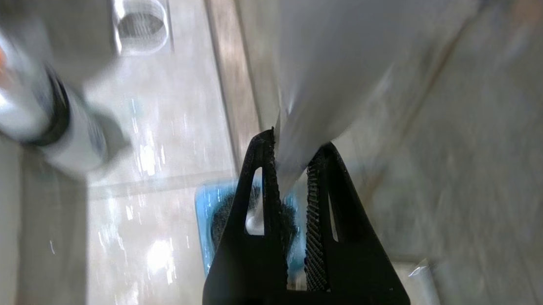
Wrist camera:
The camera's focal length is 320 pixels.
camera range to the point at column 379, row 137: 556 mm
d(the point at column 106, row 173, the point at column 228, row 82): 230 mm
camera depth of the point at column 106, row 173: 456 mm
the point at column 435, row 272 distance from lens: 501 mm
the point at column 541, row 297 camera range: 535 mm
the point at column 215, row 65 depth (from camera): 547 mm
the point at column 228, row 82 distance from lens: 497 mm
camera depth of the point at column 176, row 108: 509 mm
